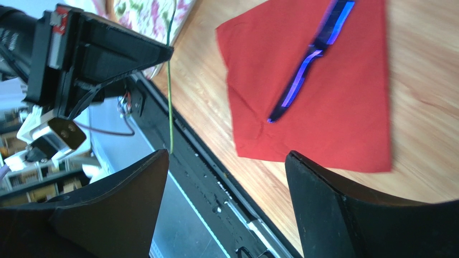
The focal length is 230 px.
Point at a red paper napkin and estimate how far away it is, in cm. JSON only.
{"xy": [334, 125], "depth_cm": 24.8}
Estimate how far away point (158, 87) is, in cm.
50.1
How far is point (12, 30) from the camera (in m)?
0.192
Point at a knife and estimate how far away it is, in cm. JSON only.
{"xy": [334, 29], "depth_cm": 22.4}
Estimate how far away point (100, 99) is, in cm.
54.4
